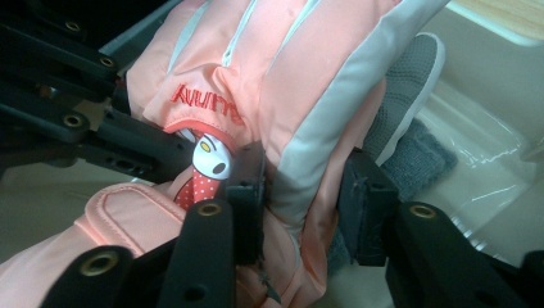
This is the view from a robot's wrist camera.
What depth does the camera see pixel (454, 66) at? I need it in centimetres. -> Approximately 17 centimetres
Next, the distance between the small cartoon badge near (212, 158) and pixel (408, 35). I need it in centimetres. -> Approximately 7 centimetres
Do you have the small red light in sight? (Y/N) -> N
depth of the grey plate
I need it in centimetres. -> I don't see a grey plate.
